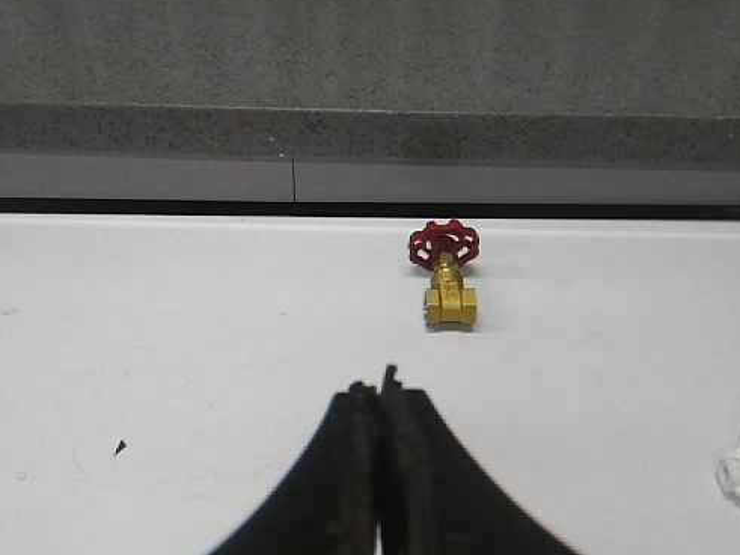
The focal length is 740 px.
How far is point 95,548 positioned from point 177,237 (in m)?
0.261

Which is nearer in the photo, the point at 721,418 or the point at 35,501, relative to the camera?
the point at 35,501

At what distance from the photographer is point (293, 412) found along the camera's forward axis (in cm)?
44.4

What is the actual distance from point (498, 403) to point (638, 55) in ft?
1.141

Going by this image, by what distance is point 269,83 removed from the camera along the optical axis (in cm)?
56.8

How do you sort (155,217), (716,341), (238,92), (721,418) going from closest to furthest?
1. (721,418)
2. (716,341)
3. (238,92)
4. (155,217)

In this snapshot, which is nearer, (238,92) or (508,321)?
(508,321)

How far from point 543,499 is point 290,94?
33.8 cm

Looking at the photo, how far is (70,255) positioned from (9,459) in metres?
0.185

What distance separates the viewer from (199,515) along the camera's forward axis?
1.280 feet

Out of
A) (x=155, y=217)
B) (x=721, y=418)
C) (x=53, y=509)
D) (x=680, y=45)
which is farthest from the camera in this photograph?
(x=680, y=45)

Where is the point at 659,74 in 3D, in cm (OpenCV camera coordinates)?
(23.2, -16.3, 59.4)

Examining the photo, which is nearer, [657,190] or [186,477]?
[186,477]

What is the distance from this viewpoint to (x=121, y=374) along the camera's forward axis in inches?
18.28

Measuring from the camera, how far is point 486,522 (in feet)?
0.249

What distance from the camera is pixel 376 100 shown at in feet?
1.805

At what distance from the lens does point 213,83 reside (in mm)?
566

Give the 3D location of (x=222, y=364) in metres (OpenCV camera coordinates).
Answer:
(-0.094, 0.055, 0.473)

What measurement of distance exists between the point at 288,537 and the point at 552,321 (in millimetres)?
456

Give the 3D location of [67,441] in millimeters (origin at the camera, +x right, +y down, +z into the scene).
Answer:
(-172, 93, 425)

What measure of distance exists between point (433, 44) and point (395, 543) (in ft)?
1.934

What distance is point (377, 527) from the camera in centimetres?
10.4

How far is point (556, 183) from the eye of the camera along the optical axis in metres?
0.585
